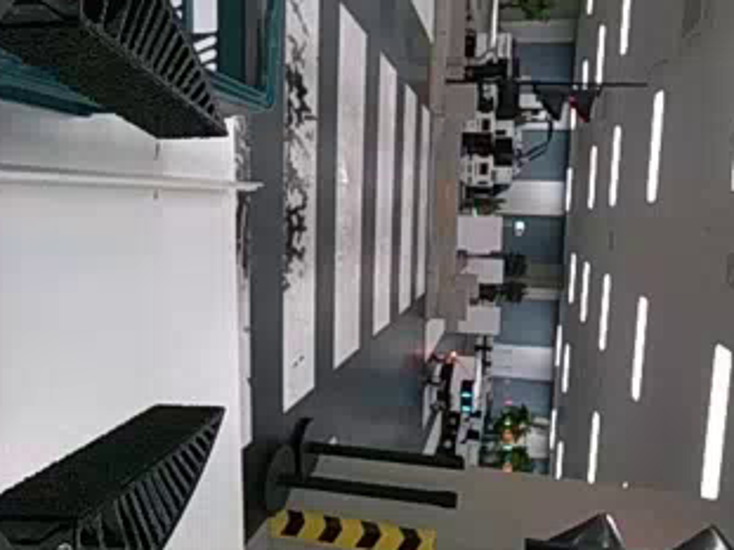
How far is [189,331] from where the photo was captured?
21.95 inches

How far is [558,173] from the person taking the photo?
44.205ft

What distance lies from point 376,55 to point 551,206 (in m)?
10.983

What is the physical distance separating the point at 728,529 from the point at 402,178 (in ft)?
12.017

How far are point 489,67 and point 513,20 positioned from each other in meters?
6.657

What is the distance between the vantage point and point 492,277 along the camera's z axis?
487.48 inches

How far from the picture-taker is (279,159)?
241.9 centimetres

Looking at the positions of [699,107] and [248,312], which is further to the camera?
[699,107]

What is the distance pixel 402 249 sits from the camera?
5106 millimetres

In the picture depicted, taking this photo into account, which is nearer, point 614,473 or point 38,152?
point 38,152

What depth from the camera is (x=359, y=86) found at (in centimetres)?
348.3

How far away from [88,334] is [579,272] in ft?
38.472

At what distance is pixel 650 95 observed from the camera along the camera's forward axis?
6064 mm

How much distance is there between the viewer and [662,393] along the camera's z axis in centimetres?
503.6

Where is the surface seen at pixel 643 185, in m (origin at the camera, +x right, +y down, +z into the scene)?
(3.546, -1.156, 6.273)

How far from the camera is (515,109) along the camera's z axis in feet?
31.359

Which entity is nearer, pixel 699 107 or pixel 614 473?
pixel 699 107

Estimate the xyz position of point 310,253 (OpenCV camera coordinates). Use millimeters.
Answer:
(-303, -118, 2838)

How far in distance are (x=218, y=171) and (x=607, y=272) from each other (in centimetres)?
868.0

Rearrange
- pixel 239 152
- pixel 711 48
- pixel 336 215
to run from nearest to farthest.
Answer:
1. pixel 239 152
2. pixel 336 215
3. pixel 711 48

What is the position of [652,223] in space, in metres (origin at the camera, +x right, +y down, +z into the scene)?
(3.347, -0.612, 5.721)

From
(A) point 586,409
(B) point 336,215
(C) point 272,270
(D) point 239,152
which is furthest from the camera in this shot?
(A) point 586,409

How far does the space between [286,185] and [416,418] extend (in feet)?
15.532
